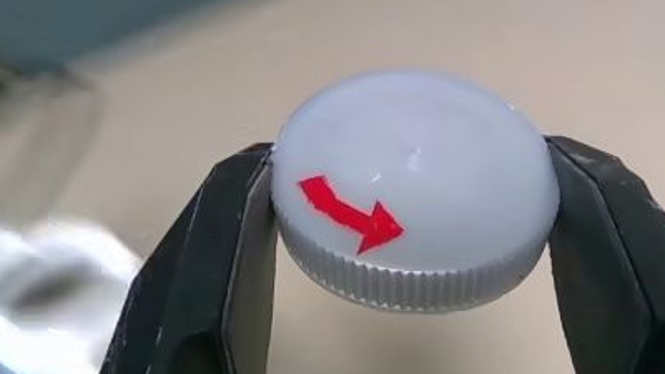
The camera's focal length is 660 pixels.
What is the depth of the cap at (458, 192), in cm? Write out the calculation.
Physical span ≈ 5.2 cm
Opposite edges: (271, 192), (559, 192)
Apparent span = 559 - 271 = 288 px
Distance from the camera = focal length × physical span / apparent span = 660 × 5.2 / 288 = 11.9 cm
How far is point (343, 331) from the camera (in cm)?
37.5
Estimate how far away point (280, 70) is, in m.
0.716
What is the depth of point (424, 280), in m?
0.105
